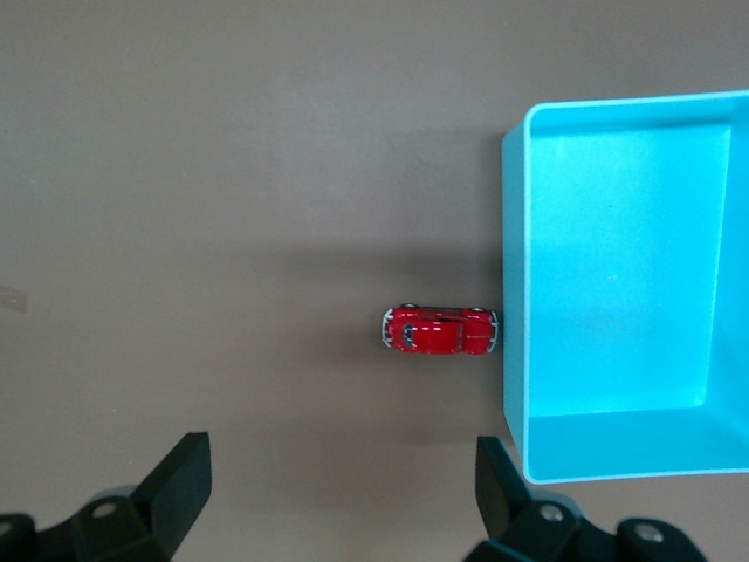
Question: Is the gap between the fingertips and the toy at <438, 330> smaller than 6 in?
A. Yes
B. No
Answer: B

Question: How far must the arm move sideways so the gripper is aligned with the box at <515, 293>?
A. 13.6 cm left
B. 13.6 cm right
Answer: B

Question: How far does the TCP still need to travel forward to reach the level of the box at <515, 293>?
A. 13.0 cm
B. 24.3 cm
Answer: B

